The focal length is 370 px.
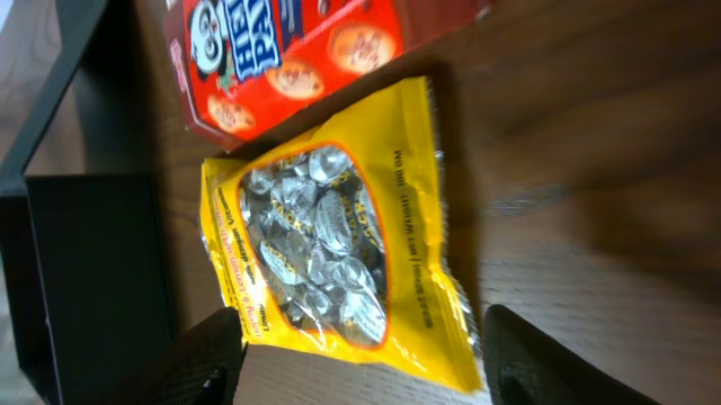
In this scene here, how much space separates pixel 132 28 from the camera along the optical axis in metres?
0.286

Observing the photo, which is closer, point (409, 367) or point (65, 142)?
point (409, 367)

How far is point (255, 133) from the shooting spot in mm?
169

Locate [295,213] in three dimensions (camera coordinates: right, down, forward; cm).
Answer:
(-2.5, 0.5, 15.1)

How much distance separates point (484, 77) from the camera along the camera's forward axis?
117 mm

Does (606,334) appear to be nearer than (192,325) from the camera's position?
Yes

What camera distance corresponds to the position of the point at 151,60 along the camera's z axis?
0.271m

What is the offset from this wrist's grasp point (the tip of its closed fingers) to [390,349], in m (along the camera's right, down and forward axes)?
(0.012, 0.019, 0.037)

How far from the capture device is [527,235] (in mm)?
115

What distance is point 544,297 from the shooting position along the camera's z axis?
114 mm

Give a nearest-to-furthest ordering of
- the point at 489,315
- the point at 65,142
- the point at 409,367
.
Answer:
the point at 489,315
the point at 409,367
the point at 65,142

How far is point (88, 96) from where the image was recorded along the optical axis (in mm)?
375

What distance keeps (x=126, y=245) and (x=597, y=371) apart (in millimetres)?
311

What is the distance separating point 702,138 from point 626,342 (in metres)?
0.057

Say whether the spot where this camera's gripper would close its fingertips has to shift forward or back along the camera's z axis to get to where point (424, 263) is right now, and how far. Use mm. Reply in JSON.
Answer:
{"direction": "forward", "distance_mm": 27}

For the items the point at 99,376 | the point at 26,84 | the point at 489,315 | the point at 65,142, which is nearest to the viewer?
the point at 489,315

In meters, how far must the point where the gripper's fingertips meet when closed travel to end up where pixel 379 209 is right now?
0.044

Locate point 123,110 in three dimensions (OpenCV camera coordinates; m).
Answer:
(-0.206, -0.079, 0.319)

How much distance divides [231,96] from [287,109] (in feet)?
0.076

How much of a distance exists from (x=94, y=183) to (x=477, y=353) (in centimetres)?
28.3

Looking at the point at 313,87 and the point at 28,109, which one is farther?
the point at 28,109

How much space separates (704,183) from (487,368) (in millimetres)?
69

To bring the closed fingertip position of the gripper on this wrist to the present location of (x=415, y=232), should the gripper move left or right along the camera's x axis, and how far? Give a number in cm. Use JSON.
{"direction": "right", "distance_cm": 1.9}

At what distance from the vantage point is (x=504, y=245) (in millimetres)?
120

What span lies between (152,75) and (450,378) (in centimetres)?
28.4

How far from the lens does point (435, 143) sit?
0.391 ft

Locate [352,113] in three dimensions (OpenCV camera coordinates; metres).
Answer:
(-0.002, -0.032, 0.132)
